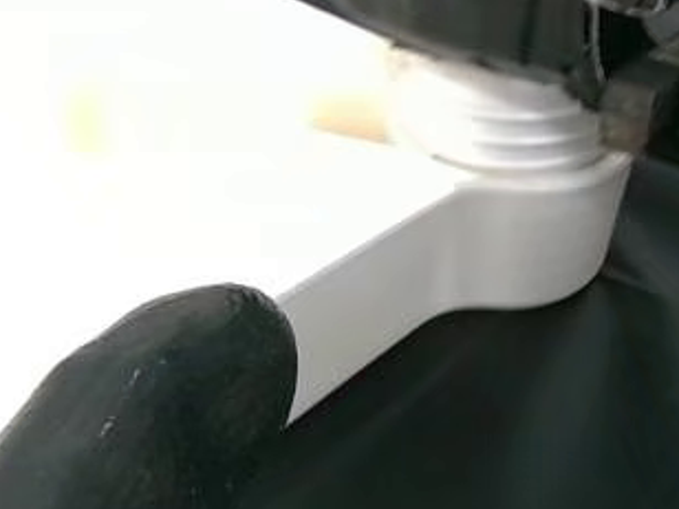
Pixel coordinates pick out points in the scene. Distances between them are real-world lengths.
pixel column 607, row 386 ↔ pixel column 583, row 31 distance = 10.0 cm
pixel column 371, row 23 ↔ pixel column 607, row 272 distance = 10.0 cm
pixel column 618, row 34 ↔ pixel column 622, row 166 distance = 7.5 cm
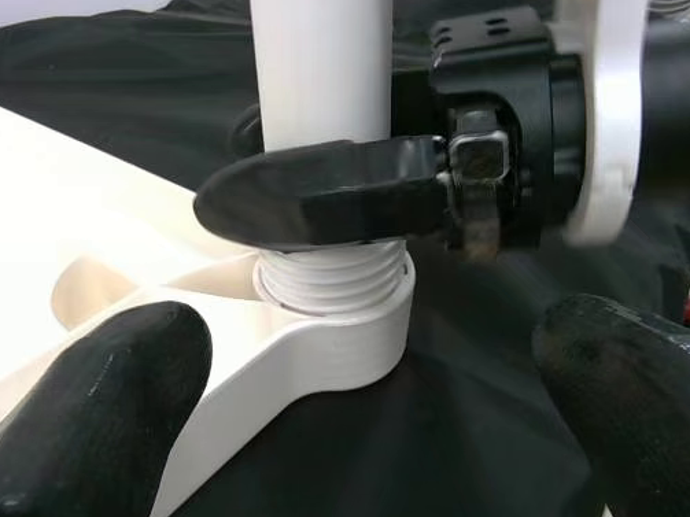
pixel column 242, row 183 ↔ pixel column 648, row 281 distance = 25.3 cm
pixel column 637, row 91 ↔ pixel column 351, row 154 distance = 6.5 cm
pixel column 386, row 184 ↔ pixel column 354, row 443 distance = 12.7 cm
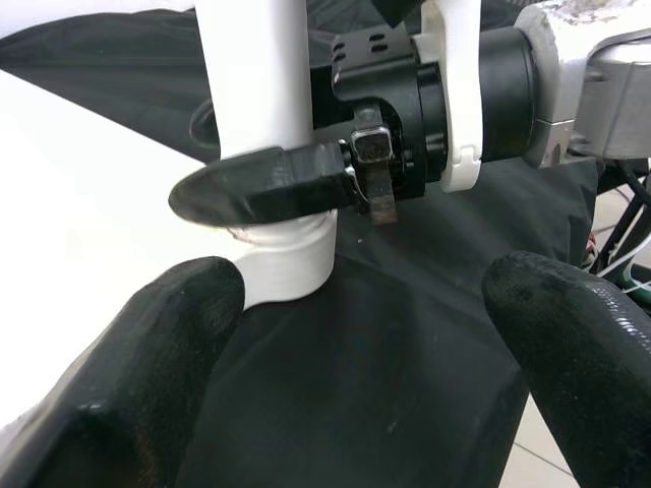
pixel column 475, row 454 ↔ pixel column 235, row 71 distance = 18.8 cm
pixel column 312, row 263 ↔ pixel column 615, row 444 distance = 16.3 cm
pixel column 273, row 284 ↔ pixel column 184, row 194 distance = 7.5 cm
